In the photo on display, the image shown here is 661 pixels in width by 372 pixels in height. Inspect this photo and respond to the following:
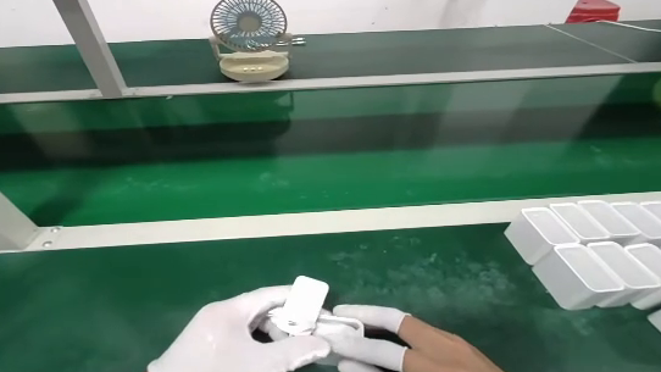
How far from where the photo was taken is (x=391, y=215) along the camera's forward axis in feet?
1.498

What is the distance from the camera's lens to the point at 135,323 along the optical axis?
36.8cm

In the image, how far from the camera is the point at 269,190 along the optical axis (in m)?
0.542

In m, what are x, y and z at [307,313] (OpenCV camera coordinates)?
(-0.020, 0.130, 0.322)

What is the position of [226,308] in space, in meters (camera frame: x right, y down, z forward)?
(-0.084, 0.126, 0.314)

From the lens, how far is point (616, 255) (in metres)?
0.415

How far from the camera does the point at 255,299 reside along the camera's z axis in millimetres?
327

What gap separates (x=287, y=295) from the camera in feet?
1.103

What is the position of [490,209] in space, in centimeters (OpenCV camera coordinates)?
(18.2, 3.3, 47.6)

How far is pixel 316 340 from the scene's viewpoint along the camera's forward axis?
0.299 m

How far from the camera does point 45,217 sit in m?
0.462

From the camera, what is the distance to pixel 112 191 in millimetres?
508
